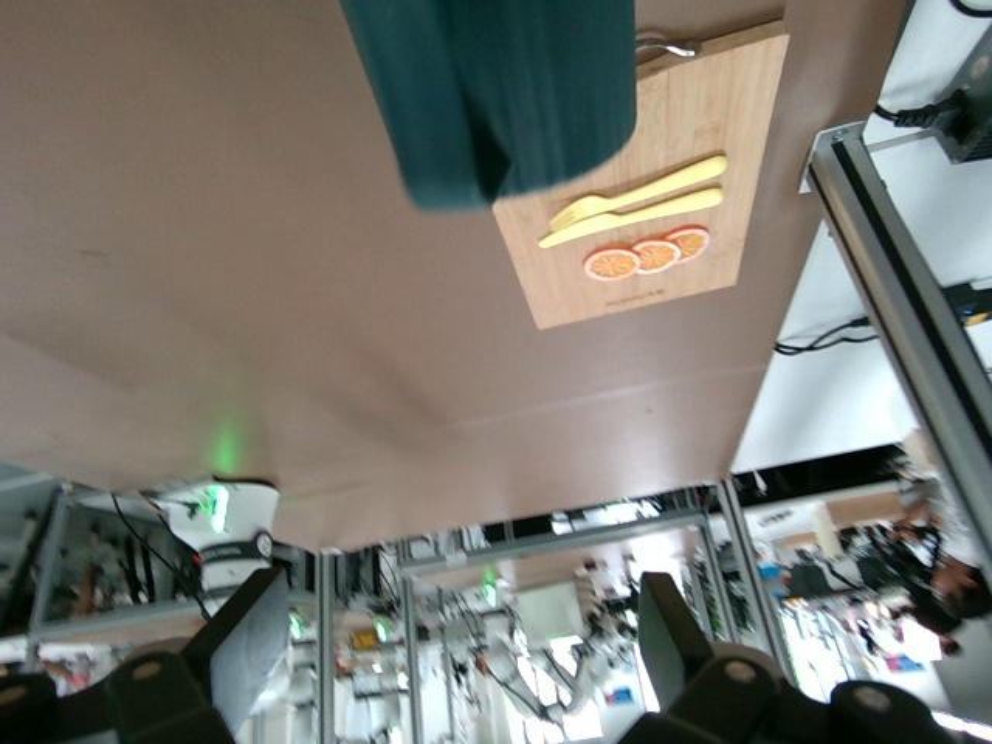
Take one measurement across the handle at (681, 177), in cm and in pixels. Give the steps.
True span ≈ 10.4 cm
Opposite edges: (610, 205), (726, 161)
Span in the image = √((726 - 610)² + (205 - 161)²) = 124 px
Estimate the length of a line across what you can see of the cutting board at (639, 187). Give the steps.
True span ≈ 23.9 cm
Opposite edges: (501, 231), (763, 149)
Span in the image = √((763 - 501)² + (231 - 149)²) = 275 px
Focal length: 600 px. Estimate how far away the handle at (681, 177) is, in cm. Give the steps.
Depth = focal length × true span / span in the image = 600 × 10.4 / 124 = 50.3 cm
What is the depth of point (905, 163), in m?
0.591
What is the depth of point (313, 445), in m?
1.028
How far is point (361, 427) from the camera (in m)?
0.979
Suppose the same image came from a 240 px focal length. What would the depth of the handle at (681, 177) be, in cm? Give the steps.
Depth = focal length × true span / span in the image = 240 × 10.4 / 124 = 20.1 cm
